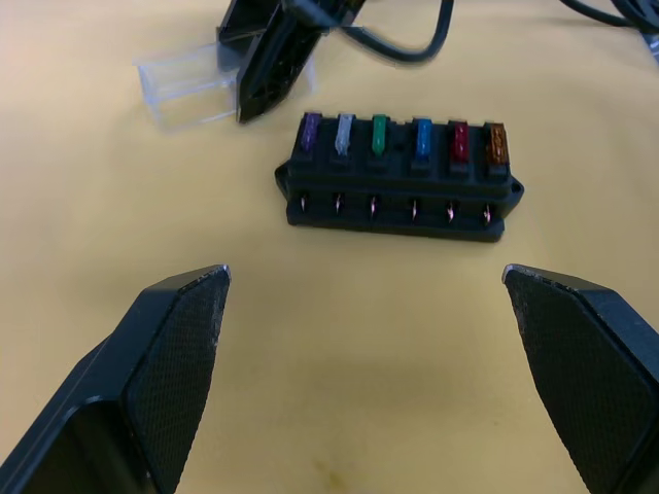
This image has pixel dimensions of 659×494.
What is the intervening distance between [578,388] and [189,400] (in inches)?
2.78

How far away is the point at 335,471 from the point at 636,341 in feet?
0.315

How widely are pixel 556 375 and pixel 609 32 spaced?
0.902ft

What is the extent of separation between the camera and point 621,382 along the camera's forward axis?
0.062 meters

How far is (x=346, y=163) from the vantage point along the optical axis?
162 millimetres

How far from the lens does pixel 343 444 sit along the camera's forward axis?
0.130 m

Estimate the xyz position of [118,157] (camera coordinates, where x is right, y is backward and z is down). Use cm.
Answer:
(-11.2, -21.5, -4.6)

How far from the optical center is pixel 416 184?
16.2 centimetres

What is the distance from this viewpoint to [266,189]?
0.644ft

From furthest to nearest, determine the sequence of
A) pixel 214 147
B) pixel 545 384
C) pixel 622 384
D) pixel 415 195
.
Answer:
pixel 214 147, pixel 415 195, pixel 545 384, pixel 622 384

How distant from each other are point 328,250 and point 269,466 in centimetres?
8.6

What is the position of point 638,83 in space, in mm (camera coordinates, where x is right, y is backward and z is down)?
(176, -227, -90)

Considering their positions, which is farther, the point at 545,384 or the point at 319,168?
the point at 319,168

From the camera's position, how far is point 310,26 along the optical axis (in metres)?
0.188

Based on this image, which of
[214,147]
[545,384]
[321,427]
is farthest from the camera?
[214,147]

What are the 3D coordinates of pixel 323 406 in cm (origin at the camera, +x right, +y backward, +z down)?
(-0.2, -13.5, 5.4)

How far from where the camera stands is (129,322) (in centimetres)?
6.6

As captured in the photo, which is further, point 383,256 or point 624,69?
point 624,69

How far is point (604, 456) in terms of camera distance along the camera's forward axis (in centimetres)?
6.6

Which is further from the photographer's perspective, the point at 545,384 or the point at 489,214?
the point at 489,214

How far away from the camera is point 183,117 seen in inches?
8.99

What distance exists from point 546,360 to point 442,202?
92mm

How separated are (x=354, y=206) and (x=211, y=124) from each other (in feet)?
0.343
